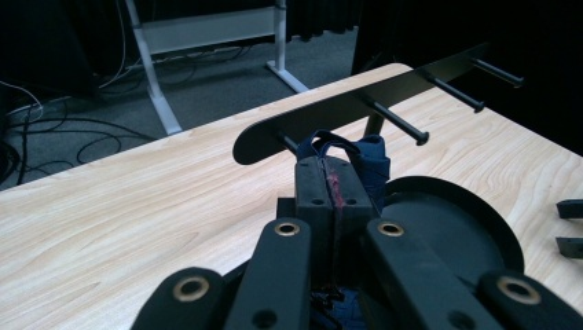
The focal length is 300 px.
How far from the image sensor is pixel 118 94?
1589 mm

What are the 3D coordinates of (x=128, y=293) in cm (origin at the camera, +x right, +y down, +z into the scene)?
(-14.9, 11.7, 27.1)

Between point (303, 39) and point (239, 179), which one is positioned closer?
point (239, 179)

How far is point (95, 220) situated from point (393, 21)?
1.333m

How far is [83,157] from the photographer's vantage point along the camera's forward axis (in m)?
1.254

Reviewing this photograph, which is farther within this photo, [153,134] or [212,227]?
[153,134]

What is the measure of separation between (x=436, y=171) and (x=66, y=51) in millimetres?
1441

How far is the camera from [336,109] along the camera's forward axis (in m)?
0.164

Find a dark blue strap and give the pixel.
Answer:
(365, 157)

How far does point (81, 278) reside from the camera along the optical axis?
278 mm

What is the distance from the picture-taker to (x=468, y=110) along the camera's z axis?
1.692 ft

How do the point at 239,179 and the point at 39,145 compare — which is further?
the point at 39,145

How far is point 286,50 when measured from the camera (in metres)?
2.088

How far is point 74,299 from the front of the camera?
26.5 centimetres

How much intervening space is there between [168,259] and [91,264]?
0.238ft

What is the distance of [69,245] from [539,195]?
554mm

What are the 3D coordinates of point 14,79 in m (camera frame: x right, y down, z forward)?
(-1.296, -0.404, 1.386)

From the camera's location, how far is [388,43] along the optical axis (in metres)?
1.327
